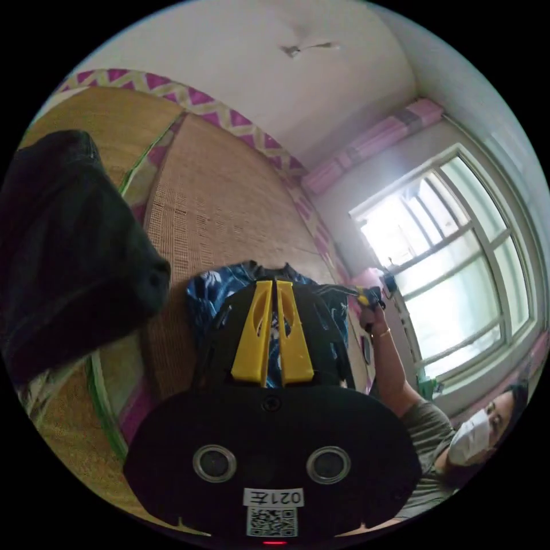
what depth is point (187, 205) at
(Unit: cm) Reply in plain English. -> Seen from the camera, point (187, 205) lies at a depth of 45.1 cm.
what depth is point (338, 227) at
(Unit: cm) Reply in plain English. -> Seen from the camera, point (338, 227) lies at a depth of 185.0 cm.
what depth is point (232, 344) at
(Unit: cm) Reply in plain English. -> Seen from the camera, point (232, 344) lies at a depth of 7.3 cm.
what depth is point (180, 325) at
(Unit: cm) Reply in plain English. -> Seen from the camera, point (180, 325) lies at a depth of 29.2 cm.
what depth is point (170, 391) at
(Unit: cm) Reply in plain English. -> Seen from the camera, point (170, 391) lies at a depth of 21.3 cm.
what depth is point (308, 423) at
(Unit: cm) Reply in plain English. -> Seen from the camera, point (308, 423) lies at a depth of 4.0 cm.
